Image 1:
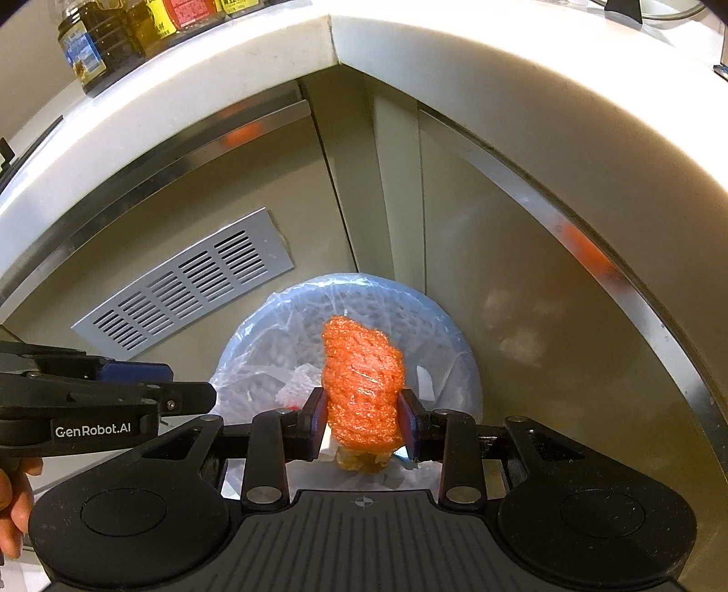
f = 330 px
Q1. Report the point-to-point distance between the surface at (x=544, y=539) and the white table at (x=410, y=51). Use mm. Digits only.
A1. 158

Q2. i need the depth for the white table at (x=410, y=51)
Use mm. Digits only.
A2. 106

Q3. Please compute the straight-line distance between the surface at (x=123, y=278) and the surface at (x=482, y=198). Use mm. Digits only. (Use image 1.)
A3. 279

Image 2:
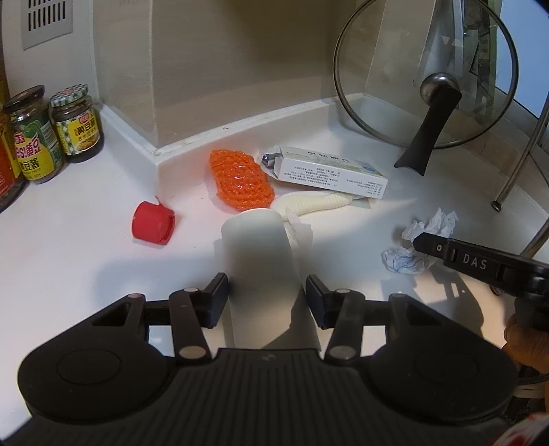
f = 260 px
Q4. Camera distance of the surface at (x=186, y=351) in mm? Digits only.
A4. 61

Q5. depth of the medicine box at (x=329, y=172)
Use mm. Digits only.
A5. 255

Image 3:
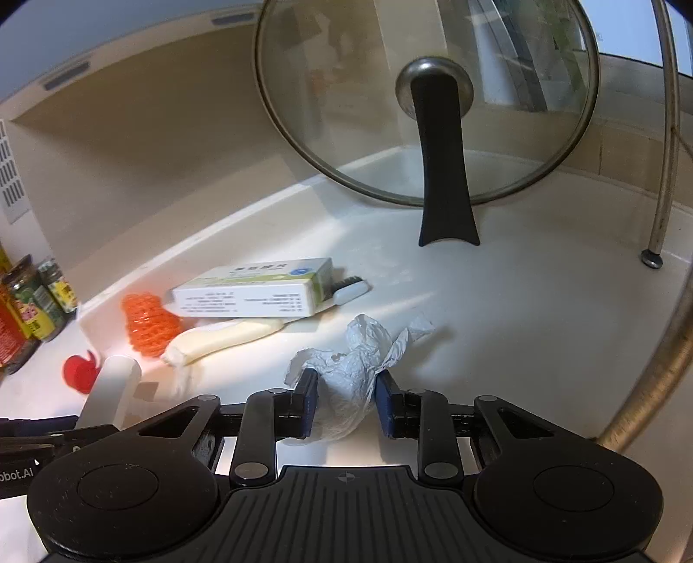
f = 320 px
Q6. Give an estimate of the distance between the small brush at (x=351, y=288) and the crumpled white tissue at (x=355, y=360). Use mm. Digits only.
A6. 127

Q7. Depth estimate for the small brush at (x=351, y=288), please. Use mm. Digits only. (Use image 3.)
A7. 260

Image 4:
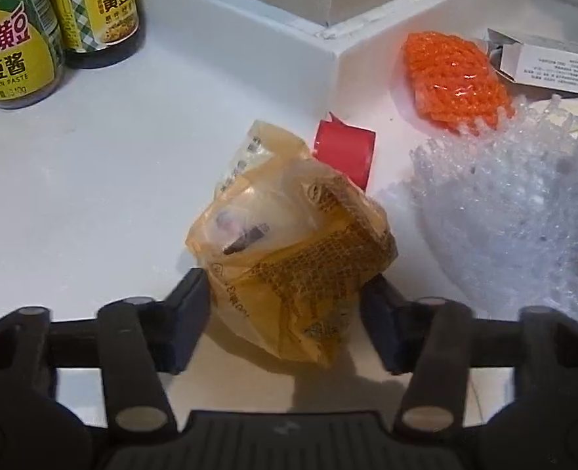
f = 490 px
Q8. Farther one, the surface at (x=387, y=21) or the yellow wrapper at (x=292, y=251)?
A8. surface at (x=387, y=21)

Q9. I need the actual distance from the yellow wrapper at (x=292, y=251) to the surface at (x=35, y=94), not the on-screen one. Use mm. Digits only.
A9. 236

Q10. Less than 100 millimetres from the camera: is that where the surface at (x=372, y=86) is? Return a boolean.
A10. False

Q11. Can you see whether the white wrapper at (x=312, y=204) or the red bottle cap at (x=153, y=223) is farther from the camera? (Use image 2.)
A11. white wrapper

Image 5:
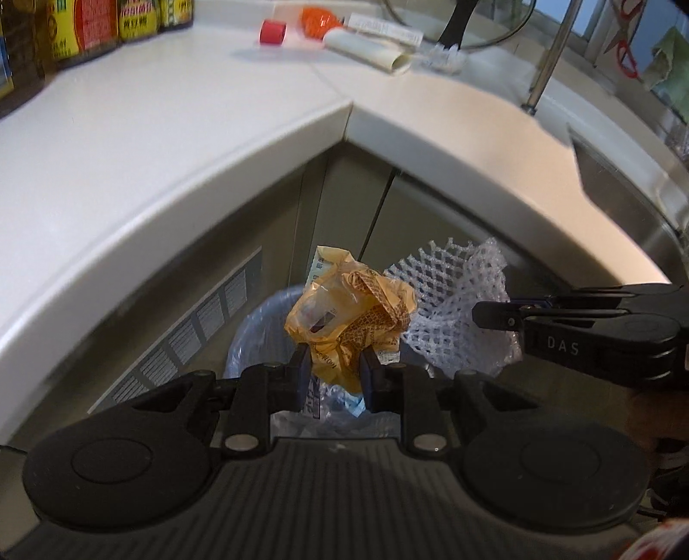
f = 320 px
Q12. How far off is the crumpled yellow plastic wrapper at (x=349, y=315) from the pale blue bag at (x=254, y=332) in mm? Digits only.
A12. 242

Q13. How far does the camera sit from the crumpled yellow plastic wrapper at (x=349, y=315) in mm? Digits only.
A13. 157

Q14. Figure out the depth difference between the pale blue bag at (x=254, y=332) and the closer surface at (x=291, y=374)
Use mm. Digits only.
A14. 264

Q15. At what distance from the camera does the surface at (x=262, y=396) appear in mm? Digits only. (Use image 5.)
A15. 83

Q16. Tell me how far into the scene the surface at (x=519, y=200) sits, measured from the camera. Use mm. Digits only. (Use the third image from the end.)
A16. 333

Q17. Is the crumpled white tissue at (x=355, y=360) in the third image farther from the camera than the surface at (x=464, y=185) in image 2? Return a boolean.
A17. False

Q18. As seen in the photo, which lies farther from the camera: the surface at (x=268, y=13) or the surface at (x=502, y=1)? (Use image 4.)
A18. surface at (x=502, y=1)

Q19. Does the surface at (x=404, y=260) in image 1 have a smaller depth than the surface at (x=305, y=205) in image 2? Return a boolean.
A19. False

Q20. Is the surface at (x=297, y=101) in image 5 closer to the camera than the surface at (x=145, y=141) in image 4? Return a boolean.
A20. True

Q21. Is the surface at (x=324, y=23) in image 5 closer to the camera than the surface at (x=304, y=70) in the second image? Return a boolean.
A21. False

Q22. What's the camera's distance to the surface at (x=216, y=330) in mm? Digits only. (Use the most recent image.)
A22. 324

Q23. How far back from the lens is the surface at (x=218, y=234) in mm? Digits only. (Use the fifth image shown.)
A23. 237

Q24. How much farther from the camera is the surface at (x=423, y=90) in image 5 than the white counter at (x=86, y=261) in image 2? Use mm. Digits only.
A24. 121

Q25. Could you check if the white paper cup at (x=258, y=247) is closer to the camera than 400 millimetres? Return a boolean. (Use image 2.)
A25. True

